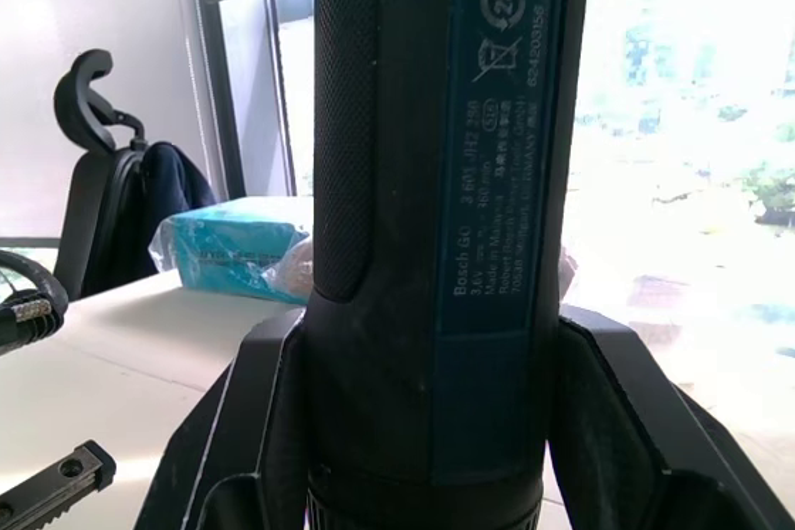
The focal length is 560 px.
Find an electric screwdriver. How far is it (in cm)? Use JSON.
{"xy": [446, 61], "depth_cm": 6.0}
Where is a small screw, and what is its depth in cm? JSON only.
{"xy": [71, 468], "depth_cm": 16.1}
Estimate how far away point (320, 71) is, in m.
0.070
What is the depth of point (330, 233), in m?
0.073
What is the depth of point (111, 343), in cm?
51.3
